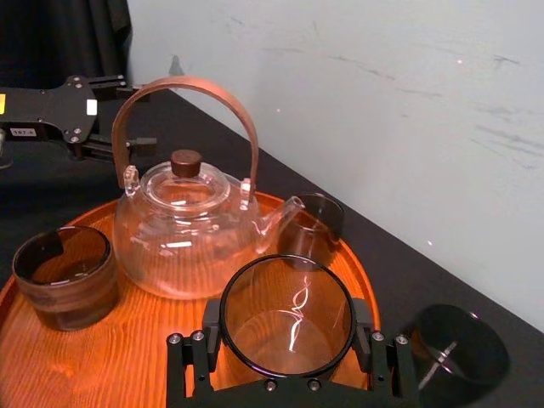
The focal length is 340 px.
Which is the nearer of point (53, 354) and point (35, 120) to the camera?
point (53, 354)

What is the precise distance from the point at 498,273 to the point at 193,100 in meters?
0.676

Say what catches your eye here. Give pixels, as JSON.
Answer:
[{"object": "glass", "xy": [288, 317]}]

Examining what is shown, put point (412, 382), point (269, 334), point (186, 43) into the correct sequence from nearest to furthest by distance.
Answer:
point (412, 382) < point (269, 334) < point (186, 43)

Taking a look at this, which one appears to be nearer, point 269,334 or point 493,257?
point 269,334

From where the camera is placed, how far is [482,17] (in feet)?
0.988

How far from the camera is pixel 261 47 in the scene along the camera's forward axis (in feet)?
1.760

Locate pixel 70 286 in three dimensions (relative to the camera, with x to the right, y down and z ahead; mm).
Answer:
(-151, 58, 247)

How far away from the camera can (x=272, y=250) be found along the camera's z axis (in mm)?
379

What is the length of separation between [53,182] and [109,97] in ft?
0.584

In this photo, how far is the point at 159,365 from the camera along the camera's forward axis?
0.262 metres

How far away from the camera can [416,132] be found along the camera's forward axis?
0.384m

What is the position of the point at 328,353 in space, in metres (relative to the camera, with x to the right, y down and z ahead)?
(0.030, 0.080, 0.186)

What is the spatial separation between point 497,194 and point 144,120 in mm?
608

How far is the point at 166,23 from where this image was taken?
0.746 meters

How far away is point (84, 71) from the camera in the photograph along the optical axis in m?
0.908

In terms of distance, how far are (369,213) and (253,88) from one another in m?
0.299

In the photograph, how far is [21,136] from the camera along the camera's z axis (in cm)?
30.5
